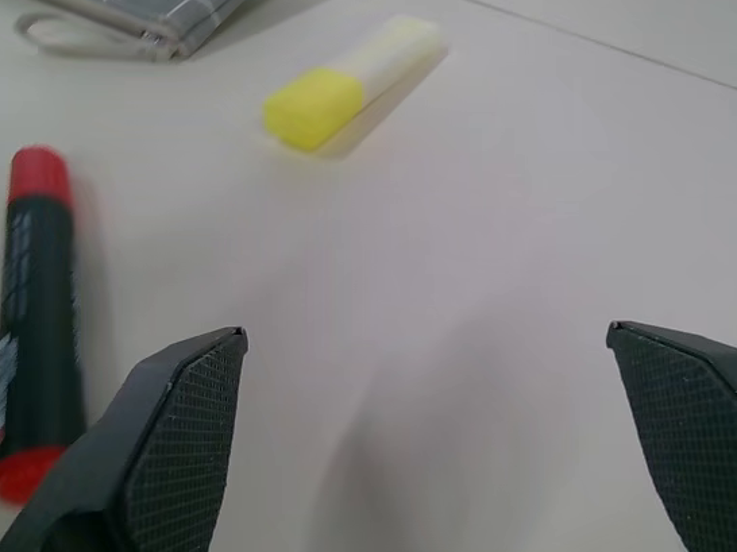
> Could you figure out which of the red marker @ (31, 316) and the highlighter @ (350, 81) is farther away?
the highlighter
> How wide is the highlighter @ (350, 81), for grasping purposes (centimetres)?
2.2 centimetres
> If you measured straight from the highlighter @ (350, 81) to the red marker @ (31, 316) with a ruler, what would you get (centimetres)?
14.2 centimetres
